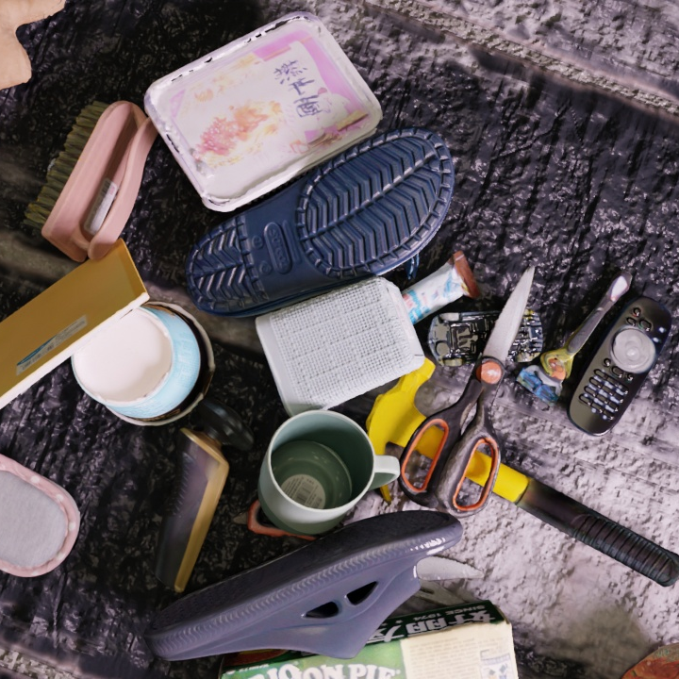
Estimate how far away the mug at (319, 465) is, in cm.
70.9
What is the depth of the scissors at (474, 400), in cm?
73.8
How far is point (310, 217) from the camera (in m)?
0.697
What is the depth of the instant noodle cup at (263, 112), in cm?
75.4
